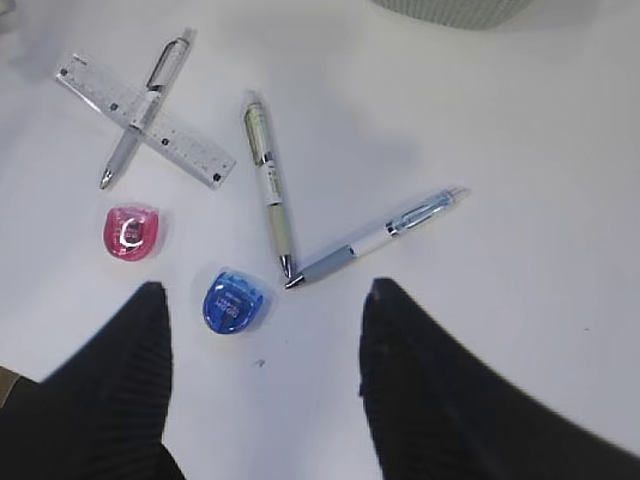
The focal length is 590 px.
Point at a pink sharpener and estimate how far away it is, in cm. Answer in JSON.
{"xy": [131, 229], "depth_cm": 43.7}
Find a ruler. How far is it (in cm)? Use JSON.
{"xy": [185, 147], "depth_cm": 46.5}
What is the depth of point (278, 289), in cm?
43.3
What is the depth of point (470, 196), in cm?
43.4
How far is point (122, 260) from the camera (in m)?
0.45
